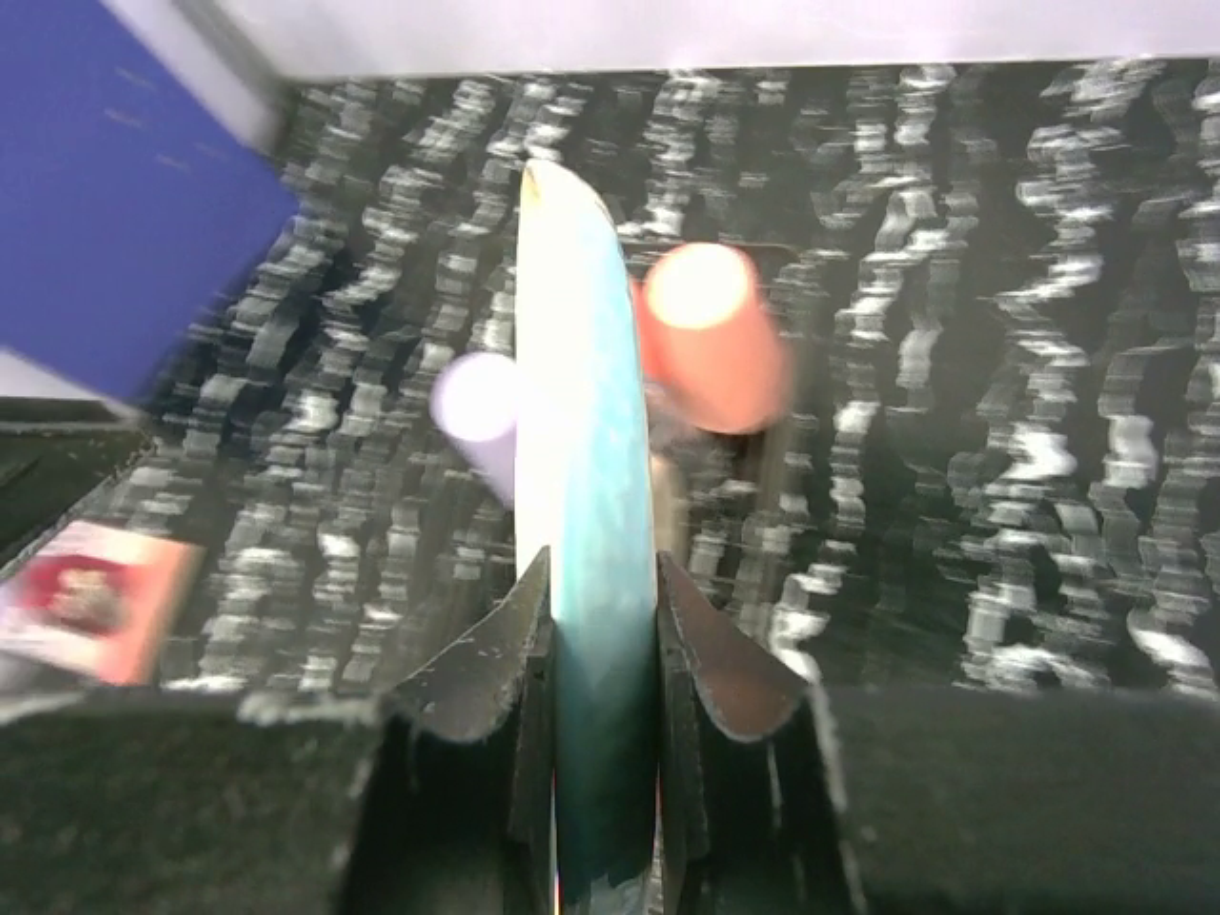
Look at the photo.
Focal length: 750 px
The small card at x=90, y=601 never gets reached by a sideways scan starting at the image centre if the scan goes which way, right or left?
right

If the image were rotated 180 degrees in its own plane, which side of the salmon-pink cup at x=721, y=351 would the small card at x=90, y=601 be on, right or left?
right

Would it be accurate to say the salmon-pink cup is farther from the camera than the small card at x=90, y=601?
no

